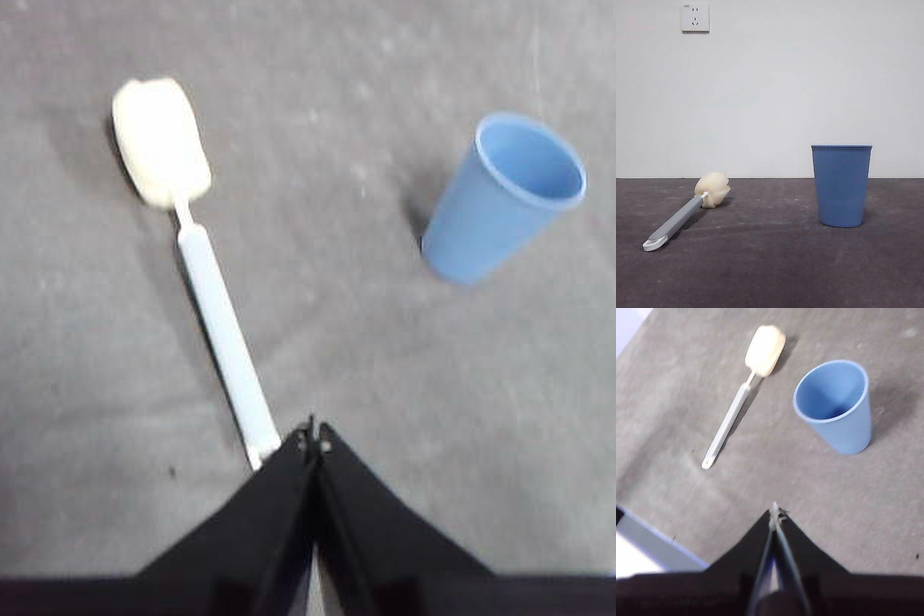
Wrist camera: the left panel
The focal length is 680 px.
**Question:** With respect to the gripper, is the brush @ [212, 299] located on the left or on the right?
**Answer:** left

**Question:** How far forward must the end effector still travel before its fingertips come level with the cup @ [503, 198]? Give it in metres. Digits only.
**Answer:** 0.311

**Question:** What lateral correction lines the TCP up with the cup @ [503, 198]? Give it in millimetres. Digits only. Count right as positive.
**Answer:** 119

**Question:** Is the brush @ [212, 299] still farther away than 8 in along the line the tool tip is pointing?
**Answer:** Yep

